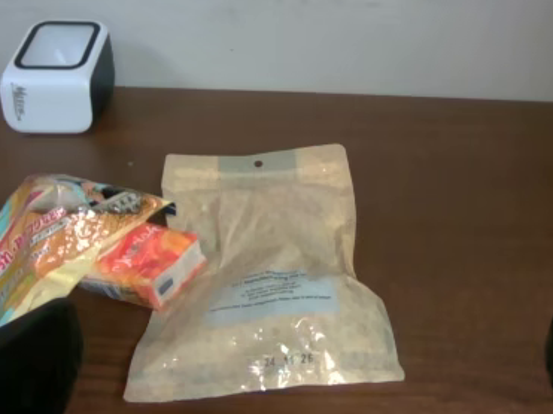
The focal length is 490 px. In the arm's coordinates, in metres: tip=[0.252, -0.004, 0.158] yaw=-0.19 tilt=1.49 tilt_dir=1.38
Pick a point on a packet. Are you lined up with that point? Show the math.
Packet: pixel (66, 216)
Spot straight below the gripper: below the image
Gap right in the image ≈ -0.151 m
Gap up in the image ≈ 0.176 m
Image right, in the arm's axes = (cos(yaw), sin(yaw)) = (cos(-0.19), sin(-0.19)) = (0.982, -0.189)
Image up, in the arm's axes = (-sin(yaw), cos(yaw)) = (0.189, 0.982)
Move = gap right × image right + gap up × image up = -0.151 × (0.982, -0.189) + 0.176 × (0.189, 0.982) = (-0.115, 0.201) m
Goal = tip + move = (0.252, -0.004) + (-0.115, 0.201) = (0.137, 0.197) m
Length of the move = √((-0.115)² + 0.201²) = 0.232 m
Lined up (within 0.02 m)? 0.232 ≥ 0.02, so no
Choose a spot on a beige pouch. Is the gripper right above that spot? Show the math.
Beige pouch: pixel (275, 323)
Spot straight below the gripper: below the image
Gap right in the image ≈ -0.016 m
Gap up in the image ≈ 0.118 m
Image right, in the arm's axes = (cos(yaw), sin(yaw)) = (cos(-0.19), sin(-0.19)) = (0.982, -0.189)
Image up, in the arm's axes = (-sin(yaw), cos(yaw)) = (0.189, 0.982)
Move = gap right × image right + gap up × image up = -0.016 × (0.982, -0.189) + 0.118 × (0.189, 0.982) = (0.007, 0.119) m
Goal = tip + move = (0.252, -0.004) + (0.007, 0.119) = (0.259, 0.115) m
Length of the move = √(0.007² + 0.119²) = 0.119 m
Lined up (within 0.02 m)? 0.119 ≥ 0.02, so no
